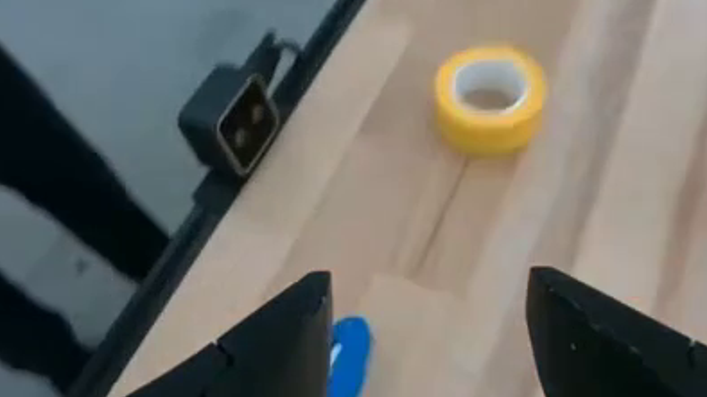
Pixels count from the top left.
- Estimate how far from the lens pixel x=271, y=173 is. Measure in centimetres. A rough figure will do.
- around 34 centimetres
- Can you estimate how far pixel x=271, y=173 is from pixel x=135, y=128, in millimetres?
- around 1236 millimetres
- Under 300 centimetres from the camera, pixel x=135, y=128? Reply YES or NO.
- YES
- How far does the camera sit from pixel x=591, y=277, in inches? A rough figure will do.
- around 11 inches
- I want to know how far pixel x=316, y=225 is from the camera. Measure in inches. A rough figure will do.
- around 12 inches
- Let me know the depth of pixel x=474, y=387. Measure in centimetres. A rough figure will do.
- around 26 centimetres
